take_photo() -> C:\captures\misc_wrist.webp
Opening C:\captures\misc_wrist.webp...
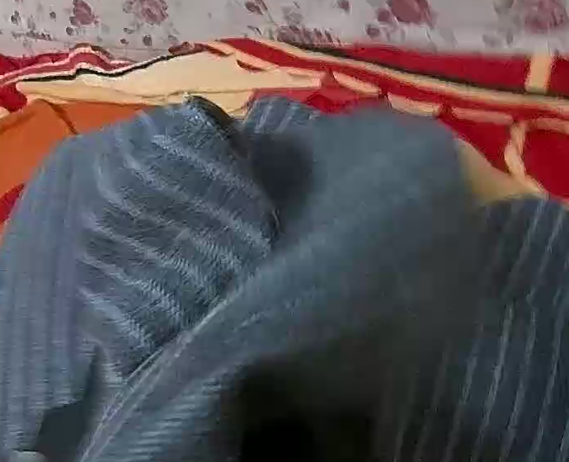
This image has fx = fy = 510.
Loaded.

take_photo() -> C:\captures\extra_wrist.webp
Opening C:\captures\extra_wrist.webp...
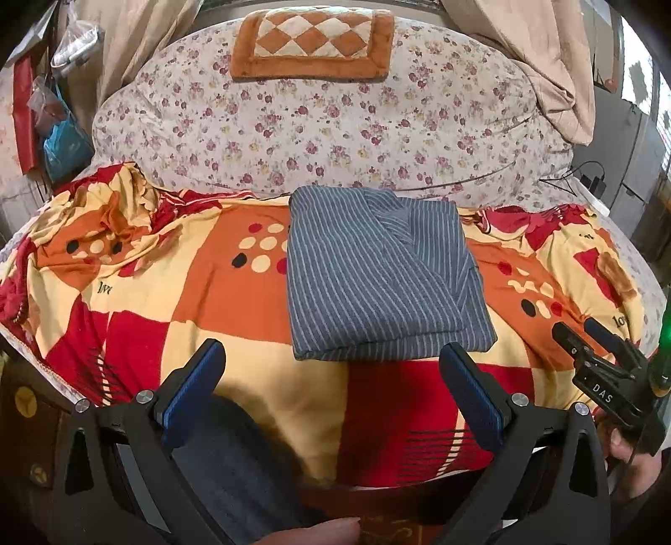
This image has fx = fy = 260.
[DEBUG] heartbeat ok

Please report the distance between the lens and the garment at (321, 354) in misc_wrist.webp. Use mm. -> 103
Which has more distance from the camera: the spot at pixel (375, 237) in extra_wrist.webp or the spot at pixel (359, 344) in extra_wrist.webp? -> spot at pixel (375, 237) in extra_wrist.webp
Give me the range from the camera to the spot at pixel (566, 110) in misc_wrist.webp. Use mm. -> 221
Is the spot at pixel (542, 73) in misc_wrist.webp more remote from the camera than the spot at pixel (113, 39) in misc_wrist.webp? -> no
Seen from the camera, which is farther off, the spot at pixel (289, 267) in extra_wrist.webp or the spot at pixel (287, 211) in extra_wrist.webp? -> spot at pixel (287, 211) in extra_wrist.webp
